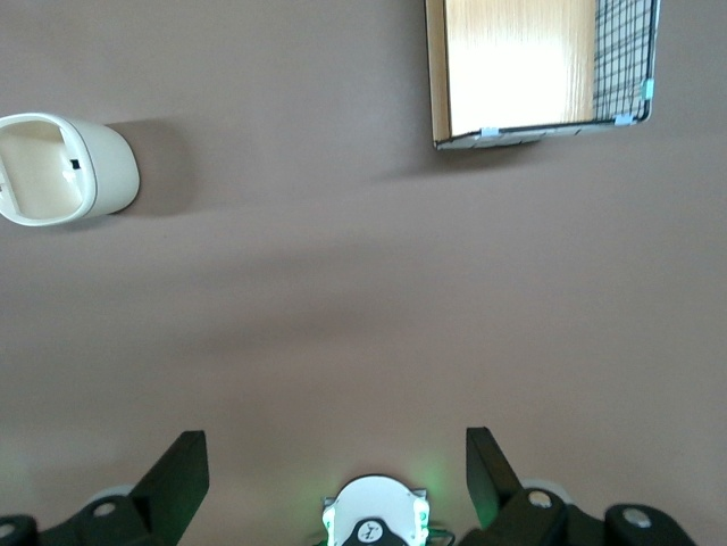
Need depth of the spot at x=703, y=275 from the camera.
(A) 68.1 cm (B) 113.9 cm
(A)

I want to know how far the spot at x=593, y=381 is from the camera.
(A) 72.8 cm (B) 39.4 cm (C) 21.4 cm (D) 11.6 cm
(A)

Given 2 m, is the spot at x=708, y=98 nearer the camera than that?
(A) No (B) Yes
(B)

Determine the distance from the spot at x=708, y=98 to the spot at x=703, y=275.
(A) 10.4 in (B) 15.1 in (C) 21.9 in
(A)

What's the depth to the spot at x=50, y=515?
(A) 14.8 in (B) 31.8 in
(B)

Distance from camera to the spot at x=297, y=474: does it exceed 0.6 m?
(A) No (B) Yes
(B)

